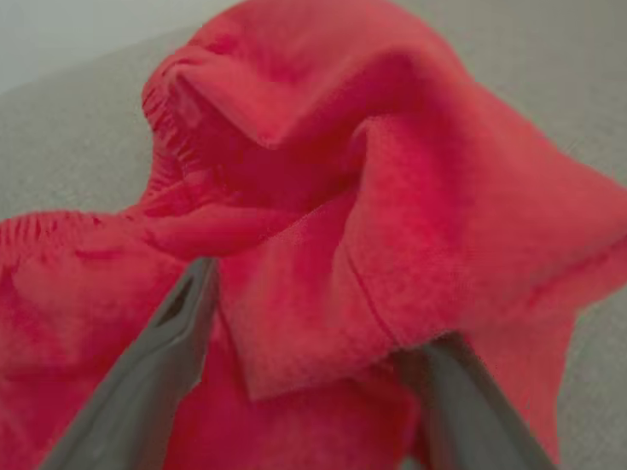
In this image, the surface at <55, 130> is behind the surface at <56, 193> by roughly 1.1 inches.
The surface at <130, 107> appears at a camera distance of 8.2 inches.
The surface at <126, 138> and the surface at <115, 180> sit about 1.1 inches from each other.
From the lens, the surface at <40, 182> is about 6.7 inches away.
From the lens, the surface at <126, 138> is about 7.5 inches away.
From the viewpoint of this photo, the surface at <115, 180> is 6.8 inches away.
